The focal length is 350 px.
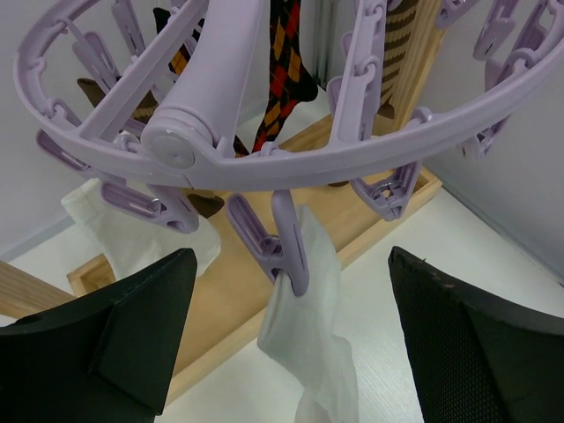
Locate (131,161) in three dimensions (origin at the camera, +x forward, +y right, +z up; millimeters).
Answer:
(144, -65, 21)

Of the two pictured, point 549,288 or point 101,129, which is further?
point 549,288

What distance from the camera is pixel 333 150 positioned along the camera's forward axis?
0.126 m

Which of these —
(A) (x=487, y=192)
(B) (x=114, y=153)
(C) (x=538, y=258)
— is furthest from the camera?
(A) (x=487, y=192)

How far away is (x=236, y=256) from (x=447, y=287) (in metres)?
0.492

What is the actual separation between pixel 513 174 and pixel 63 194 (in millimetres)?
758

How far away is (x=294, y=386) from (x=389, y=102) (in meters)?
0.439

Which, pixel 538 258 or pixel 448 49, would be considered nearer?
pixel 448 49

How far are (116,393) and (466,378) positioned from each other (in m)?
0.086

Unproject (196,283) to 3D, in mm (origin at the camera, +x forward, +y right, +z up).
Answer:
(549, -143, -114)

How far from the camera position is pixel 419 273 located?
113mm

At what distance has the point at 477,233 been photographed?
0.585 metres

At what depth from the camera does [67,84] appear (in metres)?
0.466

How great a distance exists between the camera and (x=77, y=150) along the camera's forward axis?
0.151 m

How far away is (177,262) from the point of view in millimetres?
128

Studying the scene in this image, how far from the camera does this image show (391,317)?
1.711 feet

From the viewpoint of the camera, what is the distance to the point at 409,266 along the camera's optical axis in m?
0.123

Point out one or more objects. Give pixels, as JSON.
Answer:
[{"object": "diamond-patterned sock", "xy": [282, 79]}, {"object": "peg", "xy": [286, 242]}, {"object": "hanger", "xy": [265, 159]}, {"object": "white sock", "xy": [307, 326]}, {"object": "striped sock", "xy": [402, 45]}]
